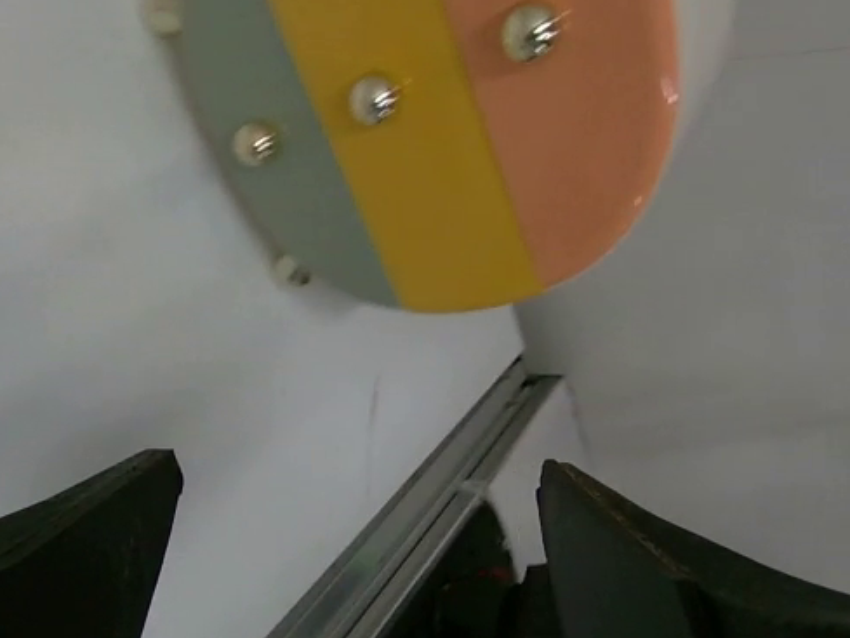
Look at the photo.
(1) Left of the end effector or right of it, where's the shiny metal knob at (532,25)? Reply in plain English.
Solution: Horizontally, the shiny metal knob at (532,25) is offset from the gripper to the right.
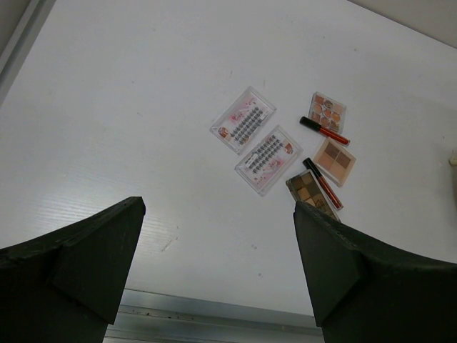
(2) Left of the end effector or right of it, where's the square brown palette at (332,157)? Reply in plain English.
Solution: Horizontally, the square brown palette at (332,157) is offset from the gripper to the right.
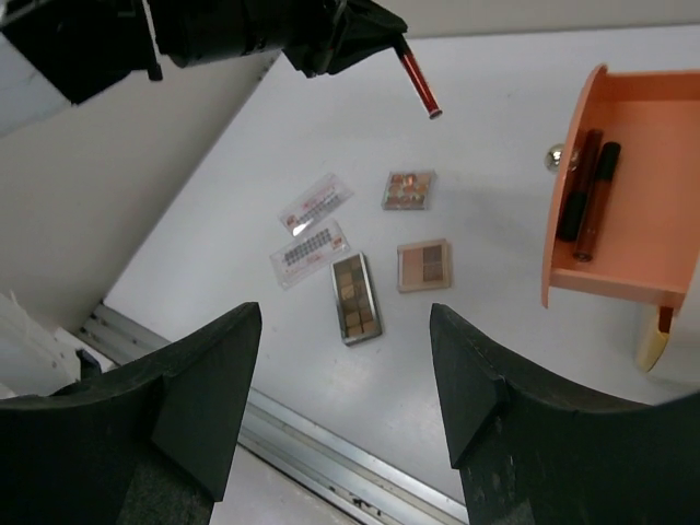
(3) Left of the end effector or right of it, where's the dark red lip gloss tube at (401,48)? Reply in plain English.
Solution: Horizontally, the dark red lip gloss tube at (401,48) is offset from the gripper to the right.
